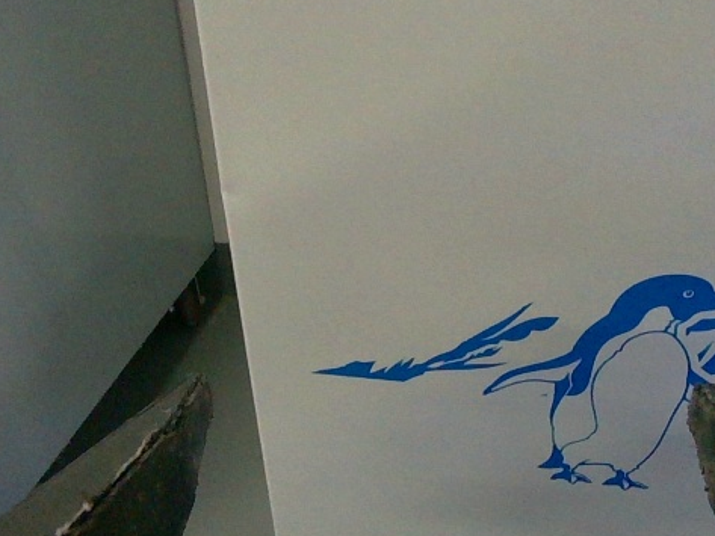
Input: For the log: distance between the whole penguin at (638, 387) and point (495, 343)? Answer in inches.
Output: Roughly 2.7 in in a straight line.
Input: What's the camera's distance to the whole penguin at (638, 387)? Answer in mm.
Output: It's 269 mm away.
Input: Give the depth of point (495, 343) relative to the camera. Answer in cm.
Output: About 27.4 cm.
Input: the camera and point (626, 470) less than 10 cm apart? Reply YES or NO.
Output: NO.
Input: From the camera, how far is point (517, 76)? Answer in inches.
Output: Its depth is about 8.4 in.
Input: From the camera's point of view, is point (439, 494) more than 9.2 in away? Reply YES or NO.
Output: YES.
